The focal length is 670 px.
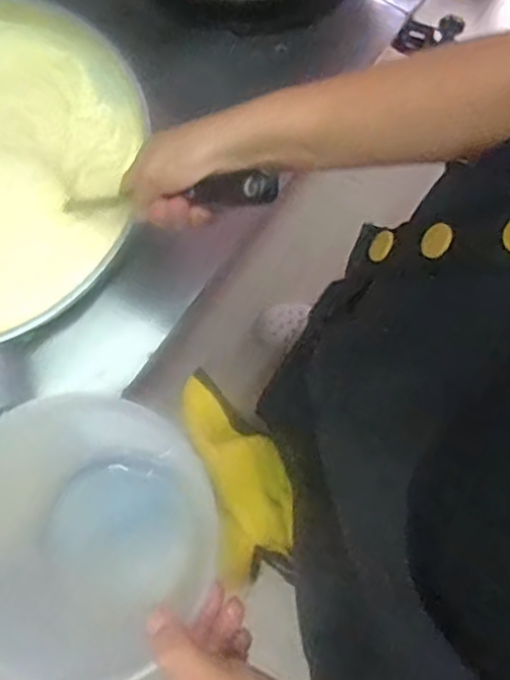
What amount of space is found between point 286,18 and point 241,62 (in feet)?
0.24

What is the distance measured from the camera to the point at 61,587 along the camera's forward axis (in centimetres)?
58.5

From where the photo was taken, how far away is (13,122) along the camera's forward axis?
651 millimetres

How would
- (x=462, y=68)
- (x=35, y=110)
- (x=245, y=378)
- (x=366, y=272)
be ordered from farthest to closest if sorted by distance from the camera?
(x=245, y=378), (x=35, y=110), (x=462, y=68), (x=366, y=272)

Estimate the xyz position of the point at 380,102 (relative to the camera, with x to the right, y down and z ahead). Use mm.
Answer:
(77, -146, 403)

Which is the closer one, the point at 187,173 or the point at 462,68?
the point at 462,68

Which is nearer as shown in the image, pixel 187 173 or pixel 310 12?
pixel 187 173

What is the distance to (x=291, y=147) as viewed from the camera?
0.43 metres

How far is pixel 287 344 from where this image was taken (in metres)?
1.36

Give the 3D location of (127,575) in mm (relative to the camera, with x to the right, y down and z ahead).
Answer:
(-120, 214, 645)

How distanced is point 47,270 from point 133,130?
0.551 ft

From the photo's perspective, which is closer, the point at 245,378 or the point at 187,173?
the point at 187,173

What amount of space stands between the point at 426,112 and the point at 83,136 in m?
0.40

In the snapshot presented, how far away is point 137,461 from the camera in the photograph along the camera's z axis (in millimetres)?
633

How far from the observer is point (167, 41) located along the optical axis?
31.17 inches

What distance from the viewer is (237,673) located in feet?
1.23

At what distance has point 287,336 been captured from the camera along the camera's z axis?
1360 millimetres

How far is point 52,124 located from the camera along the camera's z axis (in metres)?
0.67

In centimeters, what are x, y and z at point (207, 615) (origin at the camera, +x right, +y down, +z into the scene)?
(-2.9, 15.8, 41.4)

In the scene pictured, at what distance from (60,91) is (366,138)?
1.323 ft

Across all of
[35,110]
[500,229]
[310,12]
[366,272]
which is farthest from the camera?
[310,12]

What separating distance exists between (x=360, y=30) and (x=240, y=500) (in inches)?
23.27

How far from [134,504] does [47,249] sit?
0.831ft
